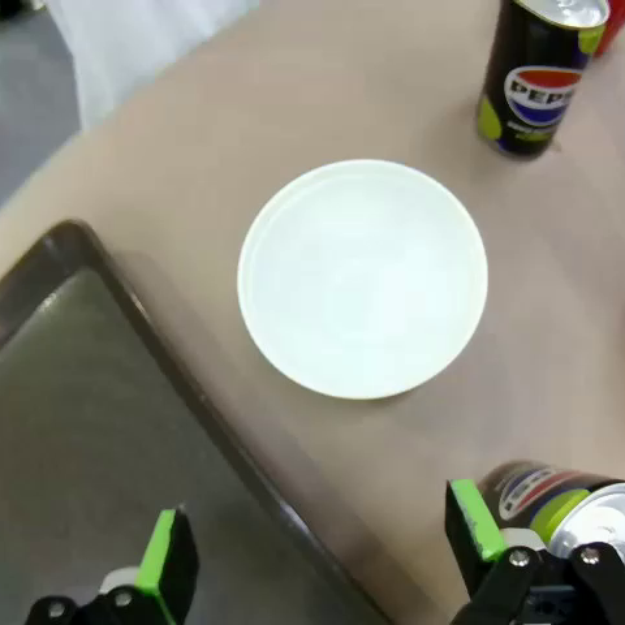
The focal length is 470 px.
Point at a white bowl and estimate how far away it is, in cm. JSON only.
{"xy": [362, 267], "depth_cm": 21.0}
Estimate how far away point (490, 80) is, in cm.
21.5
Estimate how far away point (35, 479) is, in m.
0.255
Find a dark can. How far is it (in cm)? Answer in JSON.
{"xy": [548, 39], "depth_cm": 16.1}
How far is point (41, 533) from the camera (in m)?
0.247
